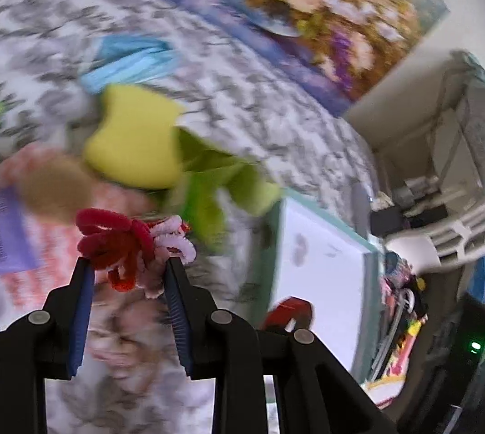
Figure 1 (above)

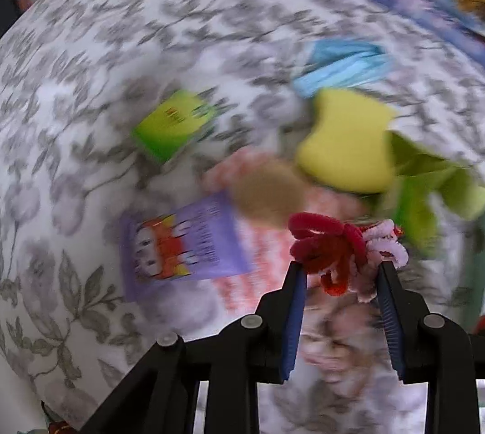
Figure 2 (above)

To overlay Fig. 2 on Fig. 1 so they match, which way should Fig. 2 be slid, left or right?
left

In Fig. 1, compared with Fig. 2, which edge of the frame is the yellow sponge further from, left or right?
right

